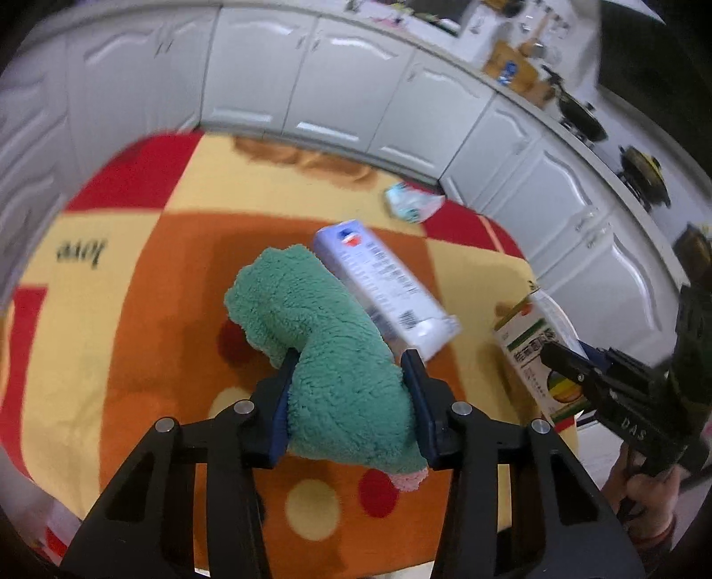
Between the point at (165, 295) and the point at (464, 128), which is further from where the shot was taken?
The point at (464, 128)
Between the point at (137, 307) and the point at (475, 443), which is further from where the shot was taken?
The point at (137, 307)
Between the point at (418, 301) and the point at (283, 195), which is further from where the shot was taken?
The point at (283, 195)
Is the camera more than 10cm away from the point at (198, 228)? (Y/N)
Y
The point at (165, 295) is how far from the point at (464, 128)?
152cm
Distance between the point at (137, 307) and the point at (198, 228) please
8cm
